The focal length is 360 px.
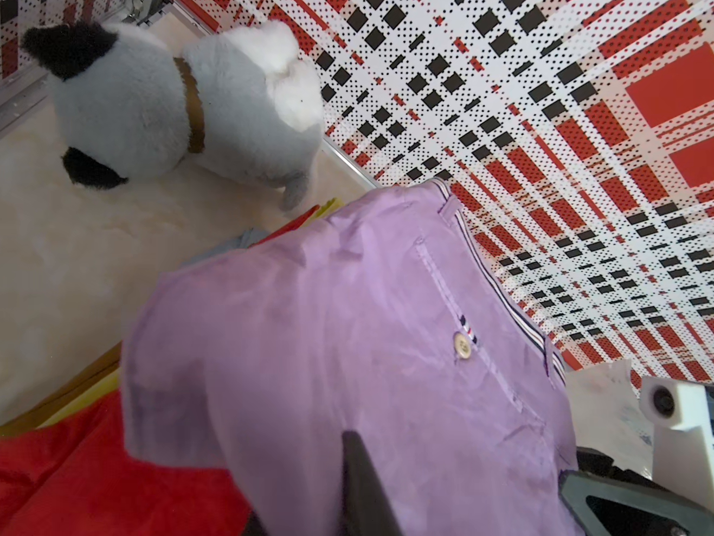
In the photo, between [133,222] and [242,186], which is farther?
[242,186]

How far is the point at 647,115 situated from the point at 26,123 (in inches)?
25.88

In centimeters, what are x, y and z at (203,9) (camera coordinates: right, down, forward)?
(-20.8, -32.6, 45.3)

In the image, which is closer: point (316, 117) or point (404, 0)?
point (316, 117)

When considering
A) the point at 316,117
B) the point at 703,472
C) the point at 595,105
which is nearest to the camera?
the point at 703,472

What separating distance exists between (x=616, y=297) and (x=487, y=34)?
0.53 metres

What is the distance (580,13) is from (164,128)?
0.43m

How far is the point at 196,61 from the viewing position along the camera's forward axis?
29.6 centimetres

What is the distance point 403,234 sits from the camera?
23.5 cm

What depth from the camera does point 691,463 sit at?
11.07 inches

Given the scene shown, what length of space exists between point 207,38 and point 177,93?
64 millimetres

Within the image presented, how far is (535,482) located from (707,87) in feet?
1.48

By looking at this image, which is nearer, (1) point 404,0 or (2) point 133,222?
(2) point 133,222

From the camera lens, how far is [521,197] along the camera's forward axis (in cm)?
60.4

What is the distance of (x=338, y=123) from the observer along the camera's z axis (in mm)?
562

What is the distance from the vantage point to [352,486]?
0.08 m

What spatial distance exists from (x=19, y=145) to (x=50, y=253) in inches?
3.59

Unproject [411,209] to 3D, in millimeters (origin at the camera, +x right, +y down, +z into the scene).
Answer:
(35, -38, 249)

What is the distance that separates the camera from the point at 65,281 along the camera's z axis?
264mm

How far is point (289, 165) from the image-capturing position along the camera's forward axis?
35.8 cm

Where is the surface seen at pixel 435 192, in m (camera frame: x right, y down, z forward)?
(0.057, -0.054, 0.281)

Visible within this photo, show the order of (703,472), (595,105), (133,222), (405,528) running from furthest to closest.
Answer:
(595,105), (133,222), (703,472), (405,528)

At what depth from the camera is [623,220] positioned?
1.961 feet
